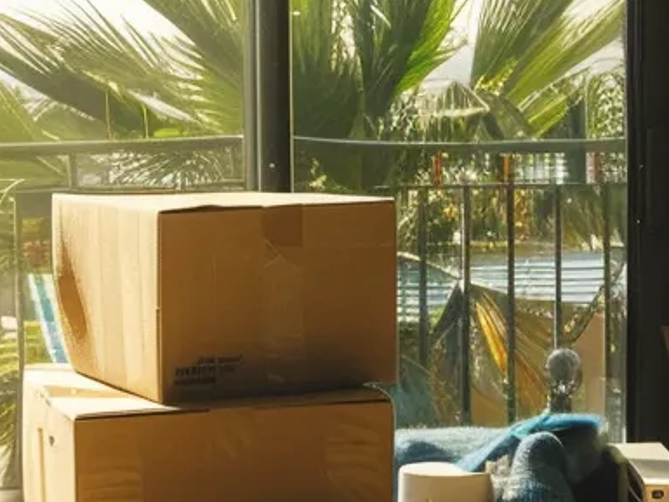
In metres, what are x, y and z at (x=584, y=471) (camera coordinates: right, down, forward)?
(0.43, 0.38, 3.74)

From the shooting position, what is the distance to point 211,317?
2955mm

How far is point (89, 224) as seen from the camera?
321 centimetres

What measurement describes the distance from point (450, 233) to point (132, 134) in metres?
0.63

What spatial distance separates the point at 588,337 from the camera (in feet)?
13.8

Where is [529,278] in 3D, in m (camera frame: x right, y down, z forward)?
(0.37, 0.05, 4.19)

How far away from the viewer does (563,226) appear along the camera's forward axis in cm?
418

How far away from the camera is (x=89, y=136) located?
3.99 meters

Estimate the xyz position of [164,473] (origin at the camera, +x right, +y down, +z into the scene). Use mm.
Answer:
(-227, 297, 2938)

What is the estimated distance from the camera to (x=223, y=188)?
408 centimetres

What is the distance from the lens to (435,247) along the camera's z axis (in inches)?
164

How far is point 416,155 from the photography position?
412cm

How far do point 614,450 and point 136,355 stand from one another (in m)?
1.09

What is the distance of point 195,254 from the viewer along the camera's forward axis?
292 cm
